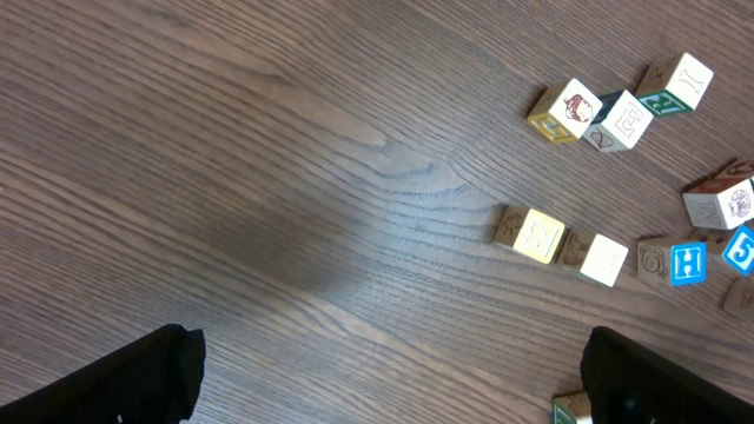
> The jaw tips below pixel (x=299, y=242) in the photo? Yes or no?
yes
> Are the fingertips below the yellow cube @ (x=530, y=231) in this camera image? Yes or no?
yes
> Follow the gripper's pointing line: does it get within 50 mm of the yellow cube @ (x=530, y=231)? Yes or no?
no
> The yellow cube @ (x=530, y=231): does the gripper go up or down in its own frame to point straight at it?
down
